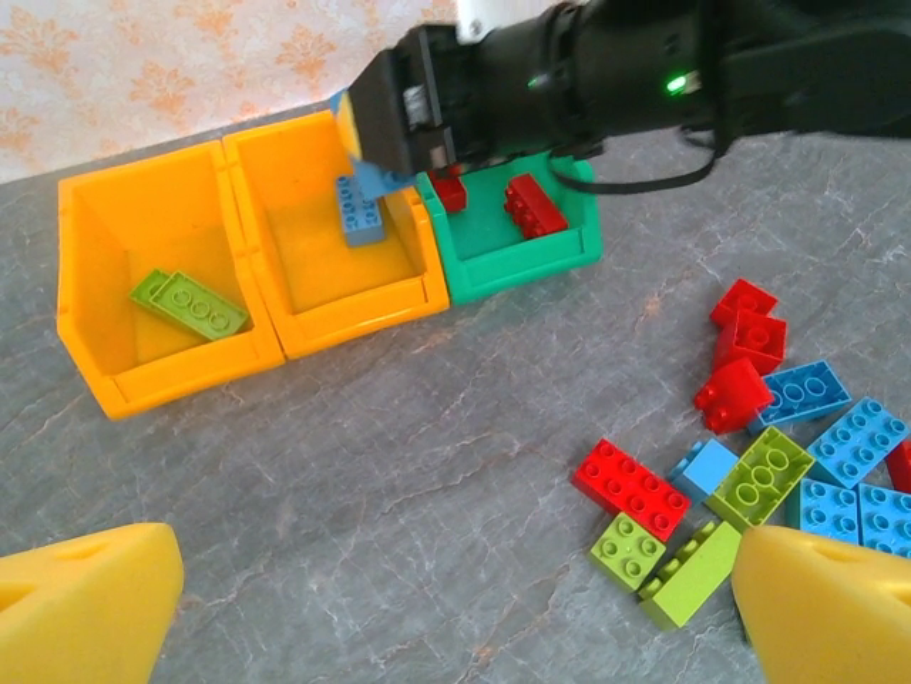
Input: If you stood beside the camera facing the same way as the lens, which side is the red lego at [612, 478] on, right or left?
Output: right
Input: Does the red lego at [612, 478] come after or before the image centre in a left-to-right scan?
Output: after
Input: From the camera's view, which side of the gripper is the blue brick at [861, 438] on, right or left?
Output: right
